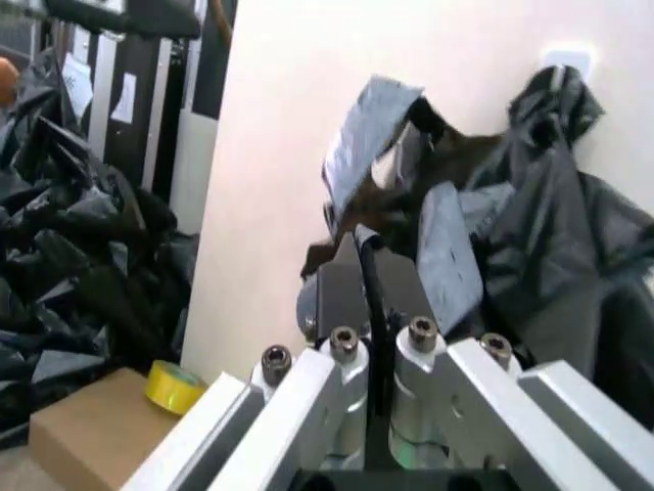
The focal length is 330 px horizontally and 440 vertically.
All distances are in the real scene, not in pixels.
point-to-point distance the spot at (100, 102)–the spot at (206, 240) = 51.3 centimetres
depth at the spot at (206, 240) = 74.2 centimetres
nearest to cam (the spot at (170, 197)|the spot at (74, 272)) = the spot at (74, 272)
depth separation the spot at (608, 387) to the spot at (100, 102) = 63.5 centimetres
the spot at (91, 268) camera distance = 63.8 centimetres
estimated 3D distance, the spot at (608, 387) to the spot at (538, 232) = 13.0 centimetres
